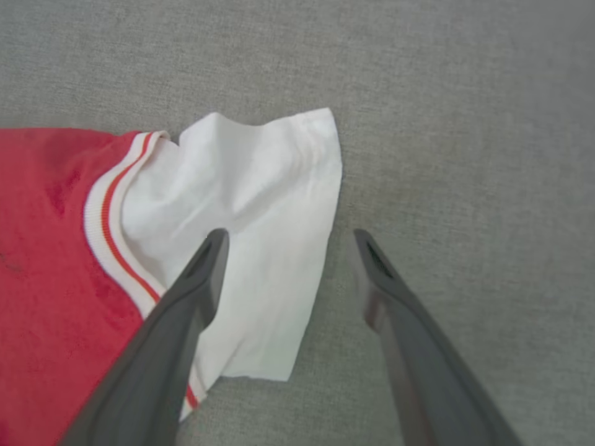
Measure the straight-line distance from pixel (256, 241) to pixel (127, 412).
[A] 44 centimeters
[B] 93 centimeters
[C] 10 centimeters
[D] 21 centimeters
Answer:
C
Let me know the depth of pixel (256, 241).
[A] 15 centimeters
[B] 49 centimeters
[C] 22 centimeters
[D] 33 centimeters
Answer:
A
Pixel (263, 61): less than 10 centimeters from camera?
[A] No
[B] Yes
Answer:
A
Is pixel (185, 342) further back in the scene than pixel (290, 148)?
[A] Yes
[B] No
Answer:
B
Say which is more distant from the camera: pixel (127, 412) or pixel (507, 85).
[A] pixel (127, 412)
[B] pixel (507, 85)
Answer:
B
